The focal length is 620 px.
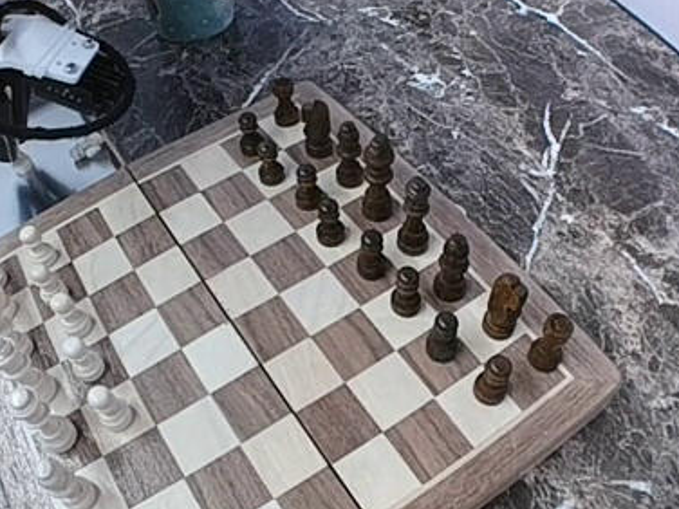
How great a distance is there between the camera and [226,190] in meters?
0.366

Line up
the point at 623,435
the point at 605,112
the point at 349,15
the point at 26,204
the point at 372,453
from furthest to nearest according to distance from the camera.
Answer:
the point at 349,15
the point at 605,112
the point at 26,204
the point at 623,435
the point at 372,453

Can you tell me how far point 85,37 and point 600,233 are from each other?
1.111 ft

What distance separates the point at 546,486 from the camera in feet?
0.909

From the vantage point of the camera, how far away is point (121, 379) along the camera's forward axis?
29.1 cm

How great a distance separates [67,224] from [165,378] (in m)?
0.132

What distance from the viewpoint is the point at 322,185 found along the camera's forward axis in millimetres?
366

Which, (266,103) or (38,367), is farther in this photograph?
(266,103)

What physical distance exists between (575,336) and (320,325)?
0.130 meters

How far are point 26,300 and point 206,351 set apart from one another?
0.388ft

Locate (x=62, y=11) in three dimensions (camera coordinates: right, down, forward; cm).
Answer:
(-28.8, -26.7, 58.4)

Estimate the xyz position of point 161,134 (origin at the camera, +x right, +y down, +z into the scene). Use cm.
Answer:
(-13.0, -9.0, 44.0)

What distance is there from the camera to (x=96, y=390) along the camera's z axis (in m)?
0.268

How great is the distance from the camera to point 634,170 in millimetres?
402

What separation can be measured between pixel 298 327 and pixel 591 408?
0.491 feet

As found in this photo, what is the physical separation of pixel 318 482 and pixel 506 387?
9.4 centimetres

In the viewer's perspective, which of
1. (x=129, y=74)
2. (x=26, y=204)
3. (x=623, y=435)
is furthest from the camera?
(x=26, y=204)

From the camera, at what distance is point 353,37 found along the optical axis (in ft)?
1.662

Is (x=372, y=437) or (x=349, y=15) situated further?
(x=349, y=15)

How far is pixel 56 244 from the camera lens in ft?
1.136

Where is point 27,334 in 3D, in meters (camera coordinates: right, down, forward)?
(-0.171, 0.043, 0.308)

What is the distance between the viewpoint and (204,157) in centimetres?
38.5
